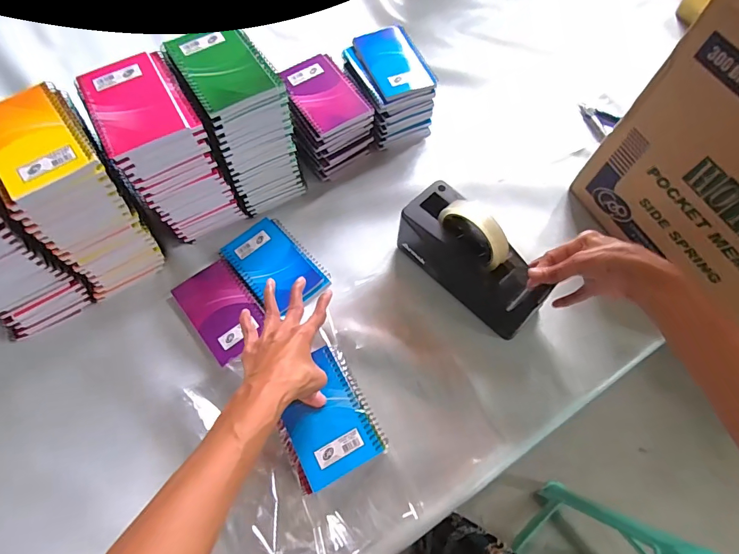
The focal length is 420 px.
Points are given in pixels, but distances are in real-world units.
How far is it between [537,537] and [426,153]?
115.4 centimetres

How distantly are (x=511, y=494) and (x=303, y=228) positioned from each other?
1065 mm

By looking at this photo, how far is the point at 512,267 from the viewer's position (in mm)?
514

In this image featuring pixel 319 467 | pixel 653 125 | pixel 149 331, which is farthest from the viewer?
pixel 149 331

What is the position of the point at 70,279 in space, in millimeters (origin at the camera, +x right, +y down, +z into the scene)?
(-376, 3, 525)

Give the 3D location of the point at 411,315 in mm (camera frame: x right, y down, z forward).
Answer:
(56, 51, 554)

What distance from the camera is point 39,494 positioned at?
19.02 inches

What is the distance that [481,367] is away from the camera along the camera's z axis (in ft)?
1.74

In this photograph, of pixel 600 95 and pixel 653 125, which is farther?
pixel 600 95

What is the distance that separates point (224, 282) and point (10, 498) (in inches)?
13.28

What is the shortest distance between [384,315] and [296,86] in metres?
0.35

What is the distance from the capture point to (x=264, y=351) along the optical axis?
41.3cm

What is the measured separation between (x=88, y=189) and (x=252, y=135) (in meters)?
0.18

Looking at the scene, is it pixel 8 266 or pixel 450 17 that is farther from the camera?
pixel 450 17

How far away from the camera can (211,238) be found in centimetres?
61.5

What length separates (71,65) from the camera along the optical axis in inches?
29.16

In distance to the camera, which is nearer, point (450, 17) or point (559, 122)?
point (559, 122)

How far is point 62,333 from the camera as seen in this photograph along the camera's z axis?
0.54m

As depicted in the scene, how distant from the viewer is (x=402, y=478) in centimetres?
47.9

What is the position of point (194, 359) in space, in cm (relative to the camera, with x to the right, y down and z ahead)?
(-22.1, 10.5, 52.7)

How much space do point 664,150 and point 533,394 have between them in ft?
1.06

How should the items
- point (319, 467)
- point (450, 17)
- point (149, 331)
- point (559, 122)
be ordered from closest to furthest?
point (319, 467), point (149, 331), point (559, 122), point (450, 17)

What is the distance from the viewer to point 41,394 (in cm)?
51.4
